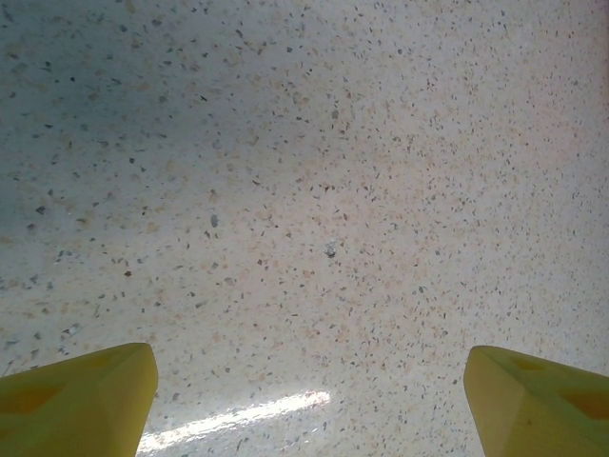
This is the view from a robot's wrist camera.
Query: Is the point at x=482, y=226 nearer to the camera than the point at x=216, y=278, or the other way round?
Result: The point at x=216, y=278.
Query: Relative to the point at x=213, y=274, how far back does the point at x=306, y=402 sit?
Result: Around 25 millimetres.
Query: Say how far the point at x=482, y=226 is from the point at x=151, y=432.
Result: Around 232 millimetres.
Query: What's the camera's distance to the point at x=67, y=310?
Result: Around 138 millimetres.
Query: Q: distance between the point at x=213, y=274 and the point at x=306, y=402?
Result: Around 85 millimetres.
